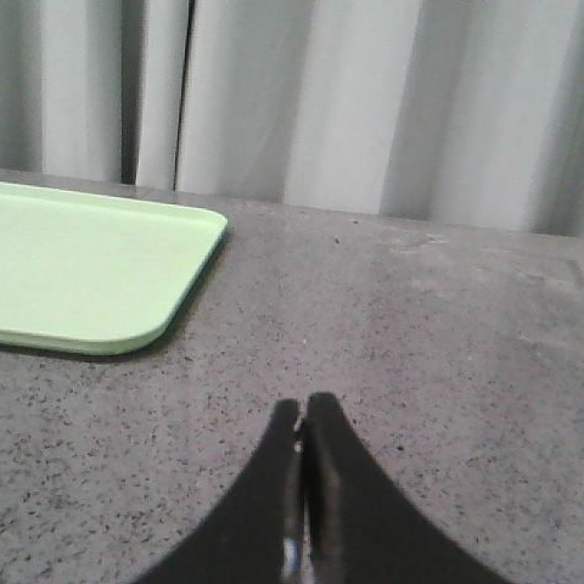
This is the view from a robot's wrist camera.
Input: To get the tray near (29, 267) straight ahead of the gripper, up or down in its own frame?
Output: down
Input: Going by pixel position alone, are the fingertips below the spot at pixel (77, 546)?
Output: no
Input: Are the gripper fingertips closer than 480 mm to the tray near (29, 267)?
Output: yes
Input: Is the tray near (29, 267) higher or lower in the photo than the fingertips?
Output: higher
